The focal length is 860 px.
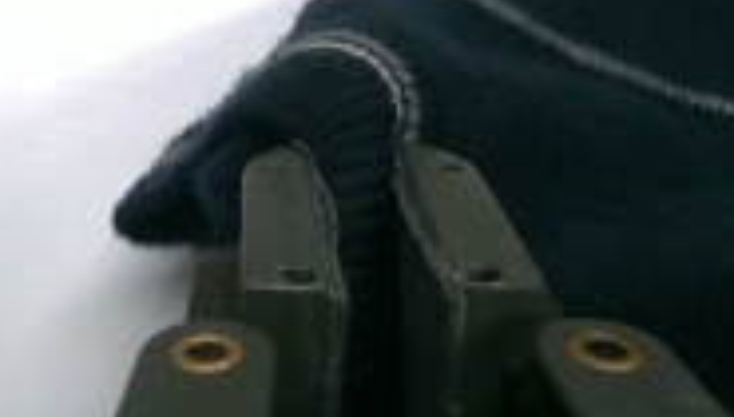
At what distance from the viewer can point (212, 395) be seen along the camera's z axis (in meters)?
0.067

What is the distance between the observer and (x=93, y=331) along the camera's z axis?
0.195 meters

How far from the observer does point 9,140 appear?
0.216 meters

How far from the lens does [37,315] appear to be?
19.4 cm

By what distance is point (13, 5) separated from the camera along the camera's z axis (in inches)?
9.43

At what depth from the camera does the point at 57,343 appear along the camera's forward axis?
0.192m

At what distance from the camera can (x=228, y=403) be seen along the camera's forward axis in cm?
6.7

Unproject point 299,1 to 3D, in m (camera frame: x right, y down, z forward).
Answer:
(-0.021, -0.064, 0.261)

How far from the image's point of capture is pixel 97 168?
0.217 meters

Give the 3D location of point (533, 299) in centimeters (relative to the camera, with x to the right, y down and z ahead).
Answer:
(1.5, 0.9, 8.4)

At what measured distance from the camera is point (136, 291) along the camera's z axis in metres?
0.202

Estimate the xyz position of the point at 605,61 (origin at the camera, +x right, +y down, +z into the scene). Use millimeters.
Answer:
(70, -44, 263)
